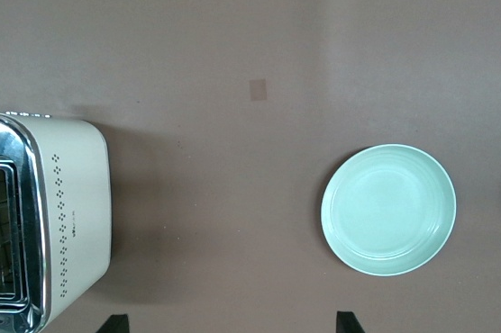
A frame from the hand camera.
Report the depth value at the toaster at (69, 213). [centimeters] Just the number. 40.4
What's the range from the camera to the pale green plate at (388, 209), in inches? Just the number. 20.7
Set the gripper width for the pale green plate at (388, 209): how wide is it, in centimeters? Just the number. 20.0
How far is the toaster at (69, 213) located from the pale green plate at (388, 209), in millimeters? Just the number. 434
